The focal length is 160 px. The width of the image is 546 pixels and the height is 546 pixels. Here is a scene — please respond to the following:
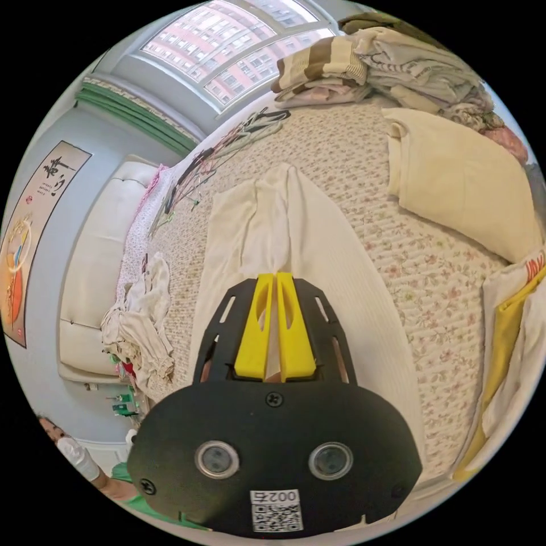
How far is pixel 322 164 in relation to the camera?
0.955 ft

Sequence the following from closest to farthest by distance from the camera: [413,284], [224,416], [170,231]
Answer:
[224,416]
[413,284]
[170,231]

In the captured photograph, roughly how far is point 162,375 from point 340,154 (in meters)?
0.790

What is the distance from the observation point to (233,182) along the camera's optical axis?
477mm

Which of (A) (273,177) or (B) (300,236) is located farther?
(A) (273,177)

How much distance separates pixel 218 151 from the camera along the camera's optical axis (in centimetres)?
67.8

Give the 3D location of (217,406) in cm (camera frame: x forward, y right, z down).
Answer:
(4.1, -1.9, 4.4)

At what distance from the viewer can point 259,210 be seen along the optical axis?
35.5 cm

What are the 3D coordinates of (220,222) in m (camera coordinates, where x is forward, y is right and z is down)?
(0.442, -0.160, -0.163)

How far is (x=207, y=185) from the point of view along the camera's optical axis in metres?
0.615

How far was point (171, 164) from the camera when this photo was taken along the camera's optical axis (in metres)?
1.523

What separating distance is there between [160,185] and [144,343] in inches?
61.03

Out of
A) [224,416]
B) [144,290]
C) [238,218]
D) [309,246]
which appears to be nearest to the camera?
[224,416]

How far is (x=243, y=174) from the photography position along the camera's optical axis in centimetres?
45.4

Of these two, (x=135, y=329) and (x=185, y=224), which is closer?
(x=135, y=329)

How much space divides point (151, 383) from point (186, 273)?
0.538m

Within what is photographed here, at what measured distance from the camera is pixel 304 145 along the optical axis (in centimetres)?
34.0

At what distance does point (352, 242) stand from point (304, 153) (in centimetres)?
29.0

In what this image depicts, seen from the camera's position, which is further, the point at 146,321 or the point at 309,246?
the point at 146,321

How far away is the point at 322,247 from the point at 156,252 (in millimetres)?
905

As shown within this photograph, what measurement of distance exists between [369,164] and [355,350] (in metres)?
0.322

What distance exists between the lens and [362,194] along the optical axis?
0.226m

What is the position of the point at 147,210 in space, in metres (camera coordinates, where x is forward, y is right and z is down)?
(1.104, -1.171, -0.604)
